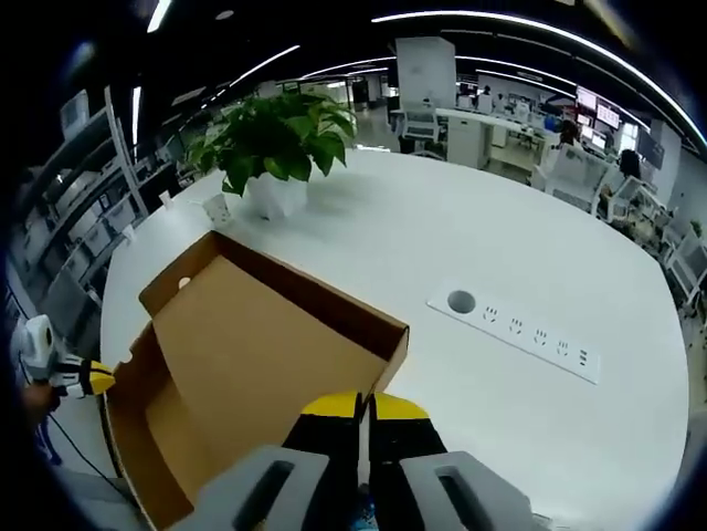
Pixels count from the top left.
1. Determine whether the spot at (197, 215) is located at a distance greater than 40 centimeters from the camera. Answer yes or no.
Yes
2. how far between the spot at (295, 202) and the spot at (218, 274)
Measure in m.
About 0.325 meters
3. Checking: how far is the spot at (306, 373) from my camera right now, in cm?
About 16.2 centimeters
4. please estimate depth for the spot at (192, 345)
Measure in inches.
About 7.3 inches
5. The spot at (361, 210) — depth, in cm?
About 50.6 centimeters
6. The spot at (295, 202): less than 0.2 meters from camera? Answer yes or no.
No
